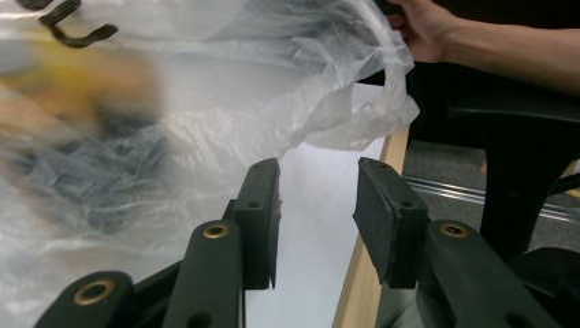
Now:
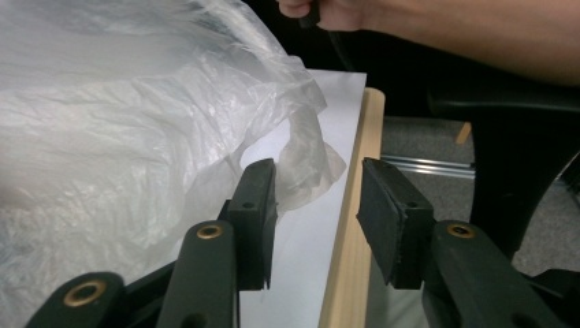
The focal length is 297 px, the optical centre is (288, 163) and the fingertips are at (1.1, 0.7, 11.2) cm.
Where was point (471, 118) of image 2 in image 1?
[483, 124]
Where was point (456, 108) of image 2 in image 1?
[470, 114]
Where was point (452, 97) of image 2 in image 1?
[468, 106]
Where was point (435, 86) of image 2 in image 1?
[454, 97]
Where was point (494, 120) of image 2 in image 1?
[506, 127]
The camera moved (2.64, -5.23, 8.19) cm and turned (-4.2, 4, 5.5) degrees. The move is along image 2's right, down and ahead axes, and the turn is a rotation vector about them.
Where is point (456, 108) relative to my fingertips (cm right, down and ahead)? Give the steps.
In image 1: (470, 114)
Lens distortion: small
Corrected for the turn = (470, 114) rotated by (4.2, -4, -5.5) degrees = (439, 78)
Disparity in y = 78 - 108 = -30 px
Pixels from centre = 78 - 163 = -85 px
Depth = (focal length × move down - pixels from centre × move ahead) / disparity = (297 × (-5.23) - (-85) × 8.19) / (-30) = (-1553.31 - (-696.15)) / (-30) = -857.16 / (-30) = 28.6 cm
Right of the camera = (x - centre x) × depth / focal length = (456 - 288) × 28.6 / 297 = 16.2 cm
Down from the camera = (y - centre y) × depth / focal length = (108 - 163) × 28.6 / 297 = -5.3 cm
From the fingertips = (right, down, depth) - fingertips = (16.2, -5.3, 28.6) - (1.1, 0.7, 11.2) = (15.1, -6.0, 17.4) cm
Between the fingers? no
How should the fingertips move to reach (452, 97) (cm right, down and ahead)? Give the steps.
In image 1: (468, 106)
Lens distortion: small
Corrected for the turn = (468, 106) rotated by (4.2, -4, -5.5) degrees = (437, 70)
Disparity in y = 70 - 97 = -27 px
Pixels from centre = 70 - 163 = -93 px
Depth = (focal length × move down - pixels from centre × move ahead) / disparity = (297 × (-5.23) - (-93) × 8.19) / (-27) = (-1553.31 - (-761.67)) / (-27) = -791.64 / (-27) = 29.3 cm
Right of the camera = (x - centre x) × depth / focal length = (452 - 288) × 29.3 / 297 = 16.2 cm
Down from the camera = (y - centre y) × depth / focal length = (97 - 163) × 29.3 / 297 = -6.5 cm
From the fingertips = (right, down, depth) - fingertips = (16.2, -6.5, 29.3) - (1.1, 0.7, 11.2) = (15.1, -7.2, 18.1) cm
Between the fingers? no
